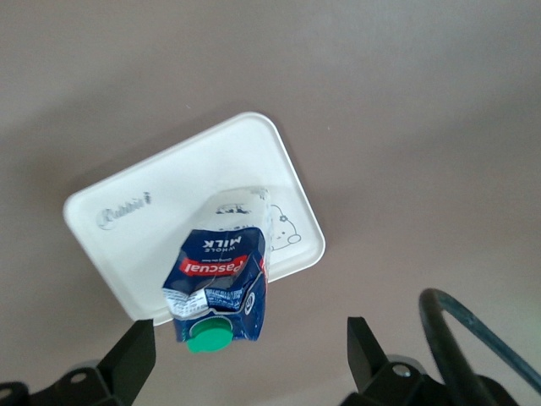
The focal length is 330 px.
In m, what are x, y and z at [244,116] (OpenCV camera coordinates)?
(-0.033, -0.106, 0.393)

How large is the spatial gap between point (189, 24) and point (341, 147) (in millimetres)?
227

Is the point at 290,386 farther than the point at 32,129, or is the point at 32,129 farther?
the point at 290,386

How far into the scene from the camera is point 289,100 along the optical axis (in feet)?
1.284

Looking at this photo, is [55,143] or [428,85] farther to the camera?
[55,143]

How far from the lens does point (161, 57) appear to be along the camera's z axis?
381 millimetres

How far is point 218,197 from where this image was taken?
1.317ft

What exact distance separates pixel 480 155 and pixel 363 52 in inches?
7.65

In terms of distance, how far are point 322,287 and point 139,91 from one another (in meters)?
0.352

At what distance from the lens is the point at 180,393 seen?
53.2 centimetres

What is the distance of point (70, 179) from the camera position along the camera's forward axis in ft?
1.407

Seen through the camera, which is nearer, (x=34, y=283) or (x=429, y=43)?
(x=429, y=43)

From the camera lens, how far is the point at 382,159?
41.0 cm

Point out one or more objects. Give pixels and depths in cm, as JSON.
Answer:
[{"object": "milk", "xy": [221, 283], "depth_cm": 24.8}]

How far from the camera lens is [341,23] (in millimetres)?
365

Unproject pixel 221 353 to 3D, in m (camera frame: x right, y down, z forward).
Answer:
(-0.080, 0.233, 0.507)

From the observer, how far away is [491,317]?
18.71 inches

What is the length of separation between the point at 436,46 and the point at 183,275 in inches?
14.41
